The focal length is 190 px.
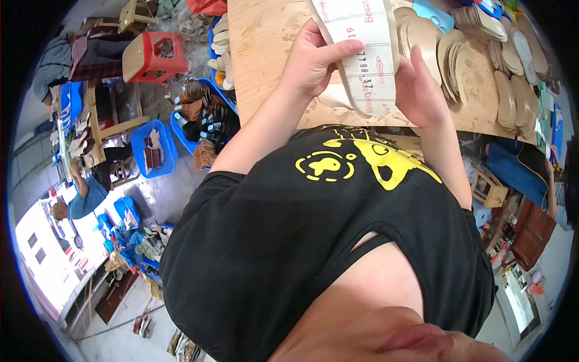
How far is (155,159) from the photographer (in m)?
1.52

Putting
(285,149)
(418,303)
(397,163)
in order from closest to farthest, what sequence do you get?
(418,303) < (397,163) < (285,149)

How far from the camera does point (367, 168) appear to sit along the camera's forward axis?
0.627 ft

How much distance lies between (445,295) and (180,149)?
6.548ft

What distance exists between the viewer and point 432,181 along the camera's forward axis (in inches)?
6.88

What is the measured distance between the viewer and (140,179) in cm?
186.1

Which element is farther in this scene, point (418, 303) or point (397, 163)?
point (397, 163)

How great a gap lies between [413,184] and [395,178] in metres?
0.02

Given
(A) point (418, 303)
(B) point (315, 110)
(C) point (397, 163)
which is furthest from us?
(B) point (315, 110)

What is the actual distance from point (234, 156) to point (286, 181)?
0.15m

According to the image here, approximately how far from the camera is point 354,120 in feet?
1.90

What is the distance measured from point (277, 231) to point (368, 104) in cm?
20.4

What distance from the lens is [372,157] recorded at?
20.1cm

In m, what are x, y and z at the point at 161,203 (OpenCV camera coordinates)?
(-1.814, 0.269, 2.019)

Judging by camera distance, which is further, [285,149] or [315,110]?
[315,110]

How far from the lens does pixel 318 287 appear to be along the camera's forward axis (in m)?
0.14

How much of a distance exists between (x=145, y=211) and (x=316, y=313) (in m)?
3.18

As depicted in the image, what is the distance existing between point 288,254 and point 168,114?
190.1 centimetres

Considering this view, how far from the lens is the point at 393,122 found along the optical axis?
56.6 centimetres

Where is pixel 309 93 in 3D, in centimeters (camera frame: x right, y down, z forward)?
(1.8, -12.0, 22.8)

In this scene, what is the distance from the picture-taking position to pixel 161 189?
74.60 inches

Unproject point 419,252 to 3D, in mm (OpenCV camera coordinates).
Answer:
(120, 68, 143)
